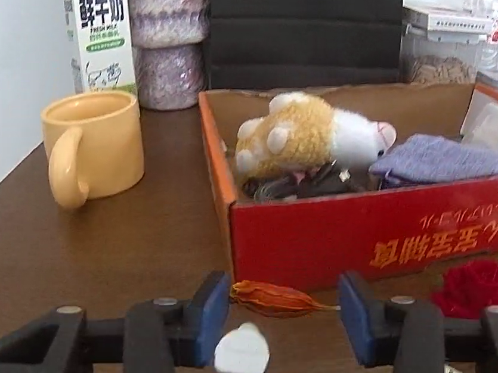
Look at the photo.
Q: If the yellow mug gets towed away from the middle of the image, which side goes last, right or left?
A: Right
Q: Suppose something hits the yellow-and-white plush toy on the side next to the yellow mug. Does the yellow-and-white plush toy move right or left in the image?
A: Right
